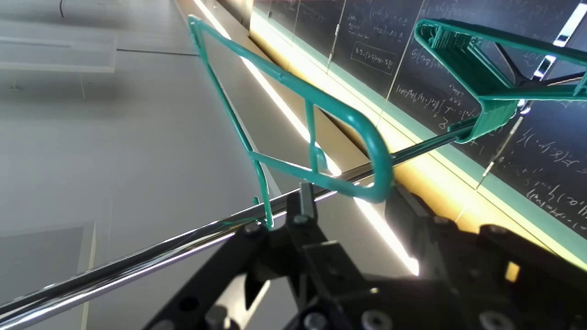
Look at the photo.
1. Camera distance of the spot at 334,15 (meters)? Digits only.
3.34
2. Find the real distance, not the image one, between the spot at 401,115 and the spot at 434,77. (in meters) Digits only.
0.42
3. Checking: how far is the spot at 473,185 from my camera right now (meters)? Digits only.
2.05
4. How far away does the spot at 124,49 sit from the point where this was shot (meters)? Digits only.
4.41
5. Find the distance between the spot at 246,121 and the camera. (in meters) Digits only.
3.22
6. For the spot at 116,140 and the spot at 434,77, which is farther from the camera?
spot at 116,140
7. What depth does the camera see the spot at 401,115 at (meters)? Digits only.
2.59
